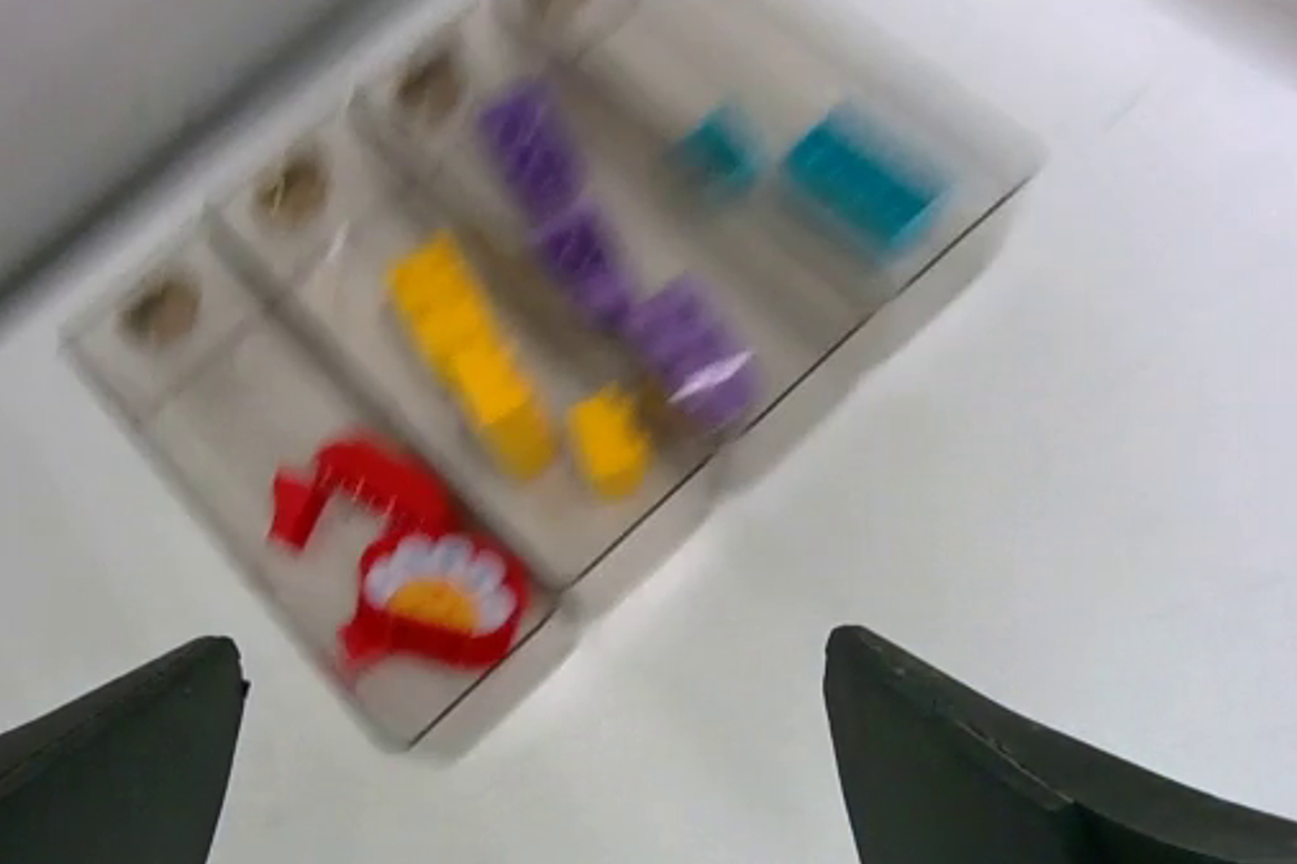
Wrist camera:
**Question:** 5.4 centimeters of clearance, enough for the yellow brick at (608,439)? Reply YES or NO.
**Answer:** YES

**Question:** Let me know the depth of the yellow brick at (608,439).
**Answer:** 15.3 inches

